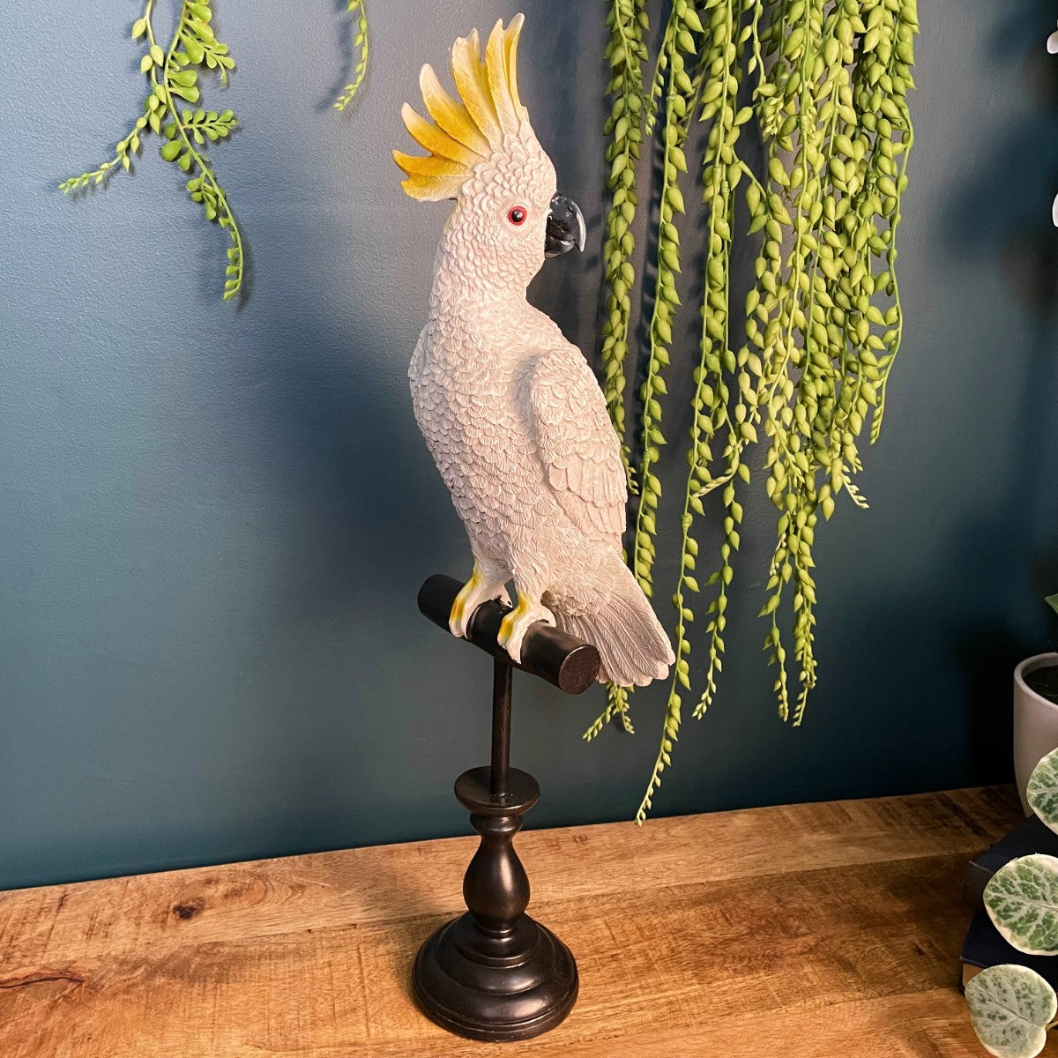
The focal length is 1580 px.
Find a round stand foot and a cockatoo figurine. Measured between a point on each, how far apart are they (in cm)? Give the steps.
Round stand foot: pixel (494, 979), depth ≈ 68.9 cm
Cockatoo figurine: pixel (515, 380), depth ≈ 63.4 cm
Offset across the image ≈ 25.6 cm
Depth offset = 68.9 - 63.4 = 5.5 cm
Distance = sqrt(offset across the image^2 + depth offset^2) = sqrt(25.6^2 + 5.5^2) = 26.2 cm
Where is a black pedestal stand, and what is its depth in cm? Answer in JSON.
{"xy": [497, 927], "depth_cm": 69.7}
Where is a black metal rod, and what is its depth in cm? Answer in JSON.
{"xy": [535, 644], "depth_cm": 65.2}
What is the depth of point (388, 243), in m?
0.747
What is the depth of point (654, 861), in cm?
80.4
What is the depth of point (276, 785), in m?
0.800
